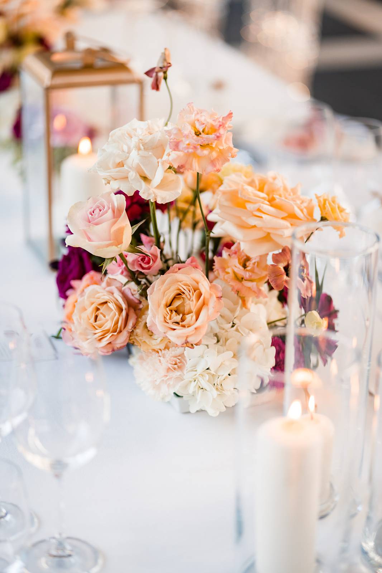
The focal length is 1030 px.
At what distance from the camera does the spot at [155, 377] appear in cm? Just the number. 105.6
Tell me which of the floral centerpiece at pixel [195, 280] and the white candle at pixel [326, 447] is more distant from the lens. floral centerpiece
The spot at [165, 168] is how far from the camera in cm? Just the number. 98.5
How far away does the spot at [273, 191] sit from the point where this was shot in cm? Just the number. 103.8
